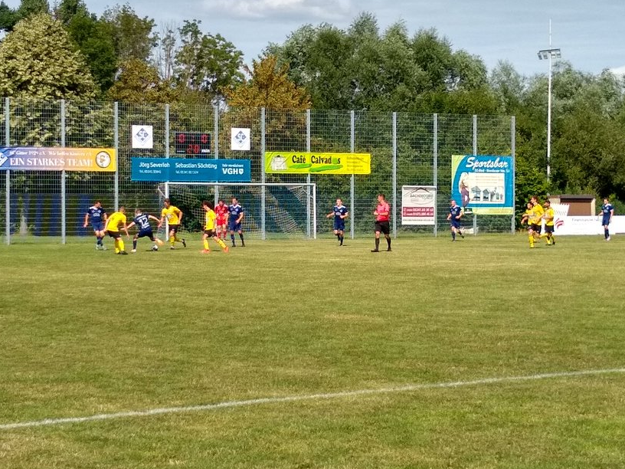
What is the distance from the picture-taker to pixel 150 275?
26012 millimetres

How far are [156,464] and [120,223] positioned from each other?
29.9 m

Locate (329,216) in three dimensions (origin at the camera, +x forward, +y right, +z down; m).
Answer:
(50.69, 0.75, -0.79)

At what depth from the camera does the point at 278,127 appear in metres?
50.9

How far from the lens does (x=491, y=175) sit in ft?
179

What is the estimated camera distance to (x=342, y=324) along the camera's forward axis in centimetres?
1584

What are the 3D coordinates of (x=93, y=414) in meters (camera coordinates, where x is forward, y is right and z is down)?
(9.31, -1.76, 1.45)

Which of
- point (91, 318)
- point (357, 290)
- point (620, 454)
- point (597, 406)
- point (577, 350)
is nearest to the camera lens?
point (620, 454)

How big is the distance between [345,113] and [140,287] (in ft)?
102

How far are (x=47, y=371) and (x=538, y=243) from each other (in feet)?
113

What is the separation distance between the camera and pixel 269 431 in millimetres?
8565

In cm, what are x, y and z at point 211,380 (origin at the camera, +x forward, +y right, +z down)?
(1108, -96, 139)

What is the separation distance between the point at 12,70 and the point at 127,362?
5666cm

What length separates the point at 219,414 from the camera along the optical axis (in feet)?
30.6

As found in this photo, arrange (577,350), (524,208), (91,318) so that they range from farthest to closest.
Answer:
1. (524,208)
2. (91,318)
3. (577,350)

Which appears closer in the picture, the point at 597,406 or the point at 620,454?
the point at 620,454

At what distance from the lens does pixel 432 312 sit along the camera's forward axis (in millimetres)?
17431

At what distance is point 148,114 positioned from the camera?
4845 centimetres

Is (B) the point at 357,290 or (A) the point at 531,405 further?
(B) the point at 357,290

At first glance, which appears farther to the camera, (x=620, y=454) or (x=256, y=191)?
(x=256, y=191)

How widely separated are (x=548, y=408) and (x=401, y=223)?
4322 cm

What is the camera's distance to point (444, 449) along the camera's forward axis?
25.9 feet

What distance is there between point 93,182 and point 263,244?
24.4ft
